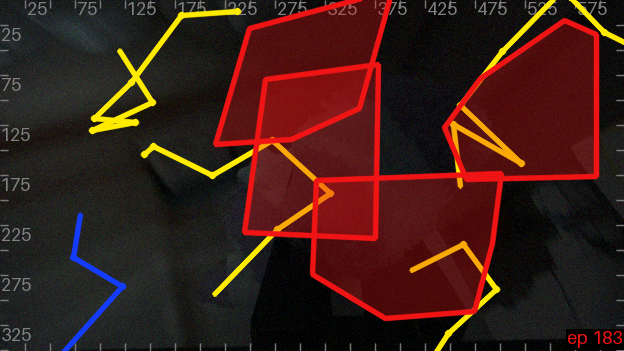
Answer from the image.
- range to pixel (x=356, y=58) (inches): 16.7
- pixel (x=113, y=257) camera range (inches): 15.3
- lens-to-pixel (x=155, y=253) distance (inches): 15.5
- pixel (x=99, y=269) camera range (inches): 15.3
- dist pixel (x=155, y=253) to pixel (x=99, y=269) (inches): 2.8
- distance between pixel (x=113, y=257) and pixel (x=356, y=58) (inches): 16.0
